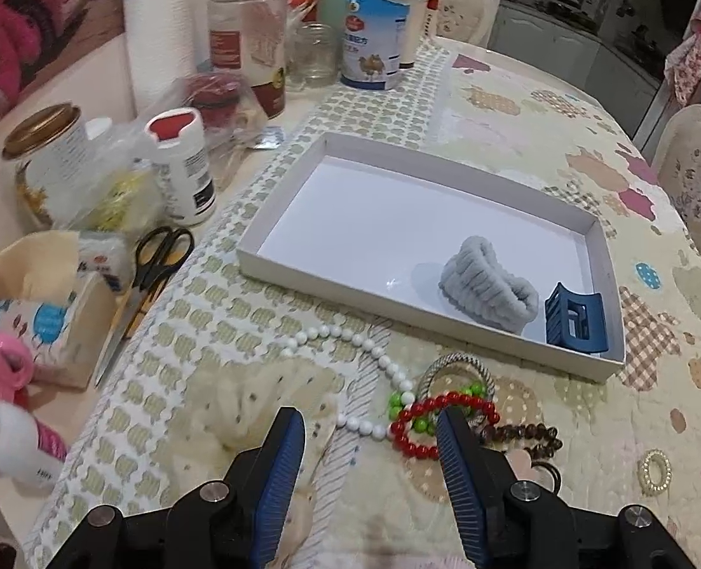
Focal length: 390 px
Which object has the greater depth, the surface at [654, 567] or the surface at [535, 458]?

The surface at [535, 458]

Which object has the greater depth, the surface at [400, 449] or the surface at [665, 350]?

The surface at [665, 350]

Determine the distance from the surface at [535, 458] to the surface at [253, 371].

8.5 inches

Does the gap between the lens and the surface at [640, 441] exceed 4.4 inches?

Yes

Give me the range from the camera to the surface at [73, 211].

11.0 inches

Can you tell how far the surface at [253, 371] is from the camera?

10.8 inches

